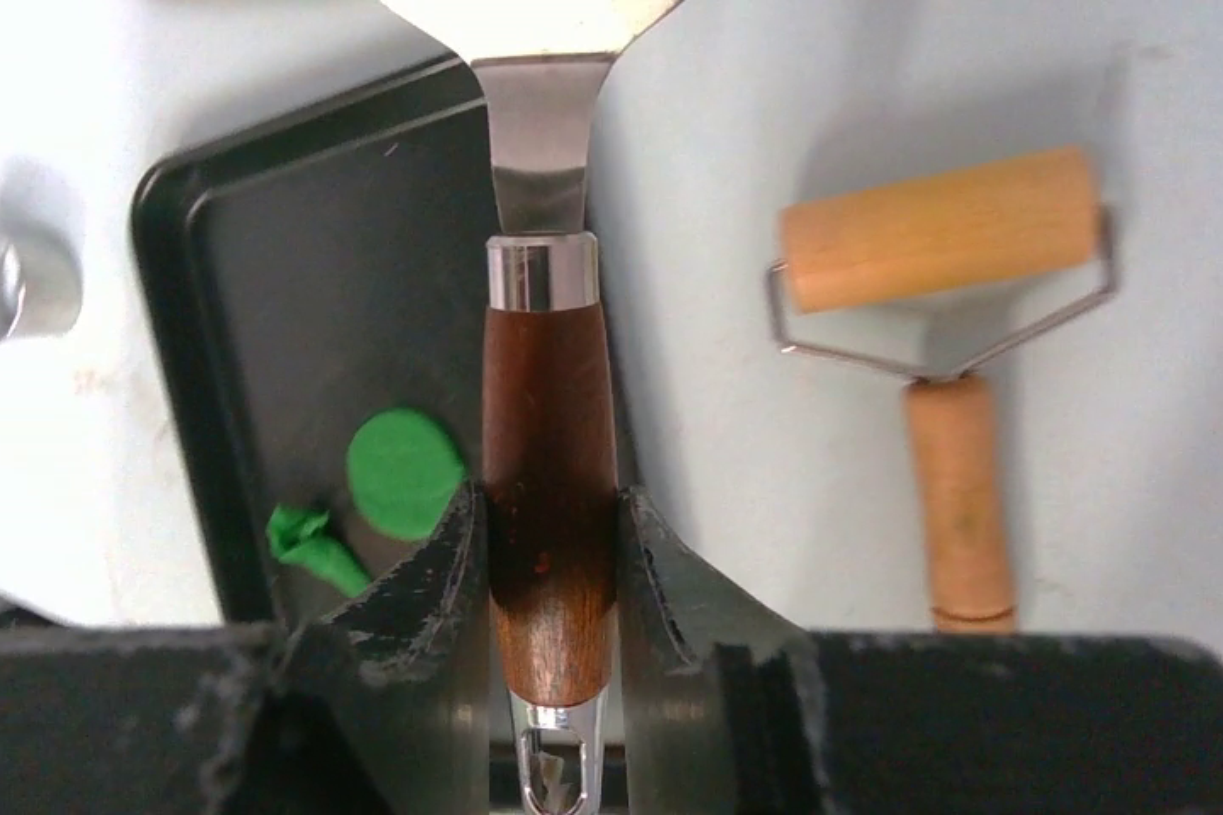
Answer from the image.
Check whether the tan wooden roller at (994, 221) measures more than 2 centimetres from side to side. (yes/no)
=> yes
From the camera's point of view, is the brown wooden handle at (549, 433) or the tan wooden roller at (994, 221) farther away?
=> tan wooden roller
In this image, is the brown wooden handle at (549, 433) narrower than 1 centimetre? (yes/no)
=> no
